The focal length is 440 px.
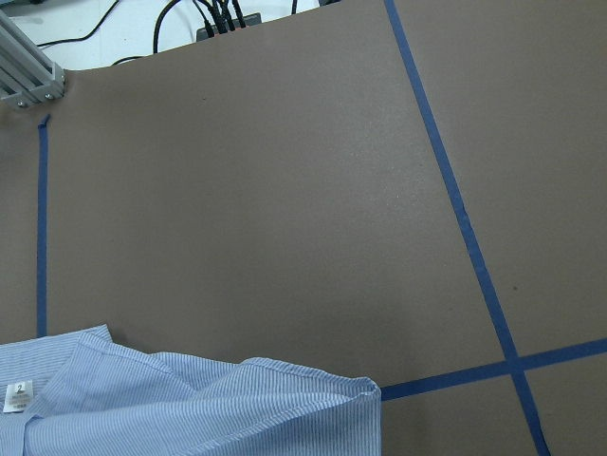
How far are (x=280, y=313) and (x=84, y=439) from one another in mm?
188

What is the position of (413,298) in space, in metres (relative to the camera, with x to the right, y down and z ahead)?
(0.091, 0.060, 0.366)

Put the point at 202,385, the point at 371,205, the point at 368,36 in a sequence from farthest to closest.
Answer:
the point at 368,36, the point at 371,205, the point at 202,385

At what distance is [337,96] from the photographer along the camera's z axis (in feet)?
1.453

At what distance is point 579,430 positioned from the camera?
317mm

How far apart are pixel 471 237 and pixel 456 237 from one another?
0.012 metres

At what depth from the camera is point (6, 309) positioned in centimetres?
41.9

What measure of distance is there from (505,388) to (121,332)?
1.065 feet

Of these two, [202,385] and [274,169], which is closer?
[202,385]

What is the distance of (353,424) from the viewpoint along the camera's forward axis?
32.6 cm

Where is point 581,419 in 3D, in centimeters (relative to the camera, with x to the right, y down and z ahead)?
(20.3, 14.1, 31.9)

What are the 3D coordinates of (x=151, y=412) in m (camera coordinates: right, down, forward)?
(-0.126, 0.153, 0.361)

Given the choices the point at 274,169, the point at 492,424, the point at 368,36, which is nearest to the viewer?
the point at 492,424

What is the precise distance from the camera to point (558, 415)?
1.058ft

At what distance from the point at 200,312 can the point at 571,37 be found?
439 millimetres

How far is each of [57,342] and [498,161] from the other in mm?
430

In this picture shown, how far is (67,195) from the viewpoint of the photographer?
0.452 meters

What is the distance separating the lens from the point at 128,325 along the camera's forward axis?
397 mm

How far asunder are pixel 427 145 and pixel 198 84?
250 millimetres

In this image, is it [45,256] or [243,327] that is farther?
[45,256]

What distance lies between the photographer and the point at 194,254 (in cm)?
40.9

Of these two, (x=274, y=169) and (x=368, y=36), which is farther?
(x=368, y=36)

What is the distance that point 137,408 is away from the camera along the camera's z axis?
0.365m
